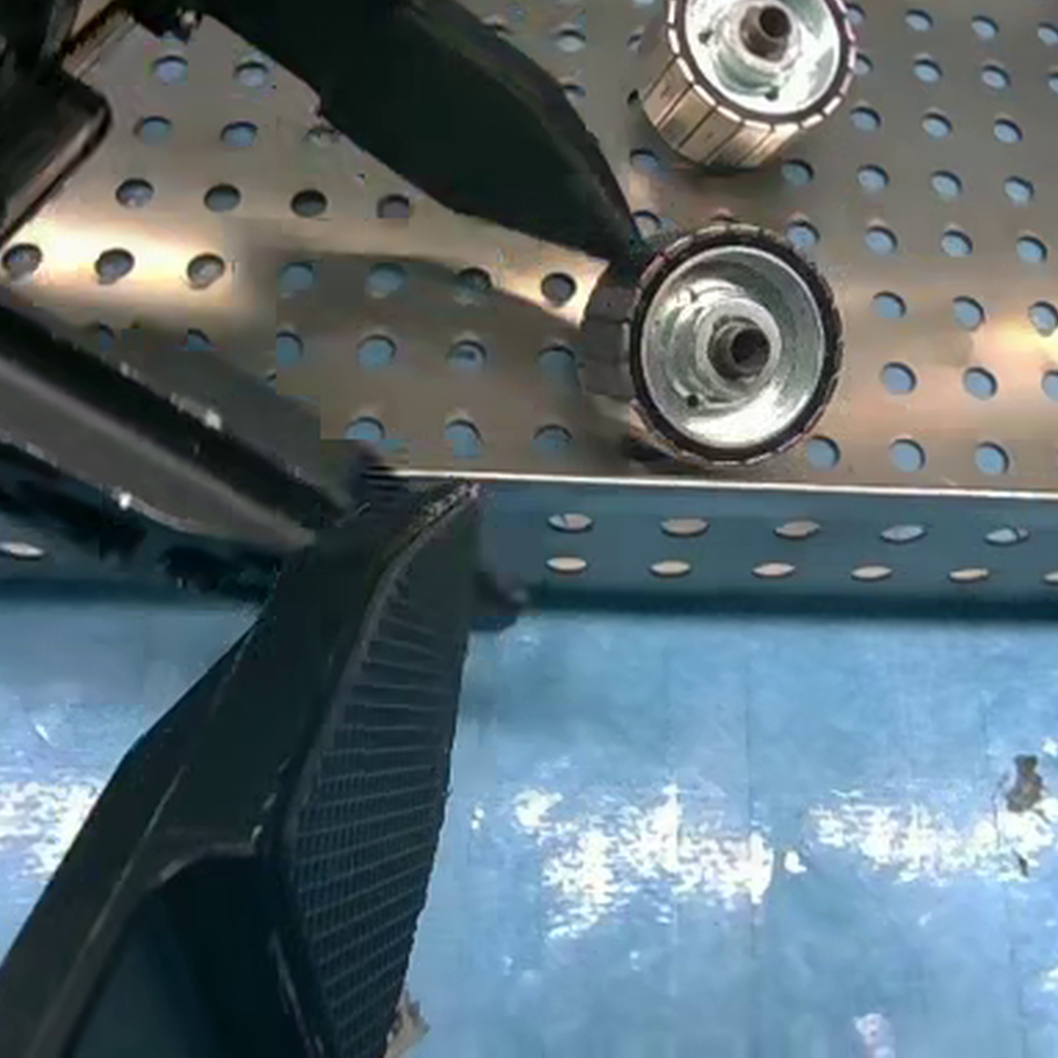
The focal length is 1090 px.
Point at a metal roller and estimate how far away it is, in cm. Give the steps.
Position in the image: (749, 51)
Opposite edges: (662, 16), (837, 104)
Size in pixels = √((837 - 662)² + (104 - 16)²) = 196 px
True size ≈ 3.6 cm
Distance from the camera = focal length · true size / size in pixels = 1090 · 3.6 / 196 = 20.0 cm
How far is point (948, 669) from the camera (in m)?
0.184
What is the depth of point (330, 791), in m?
0.066
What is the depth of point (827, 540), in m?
0.164
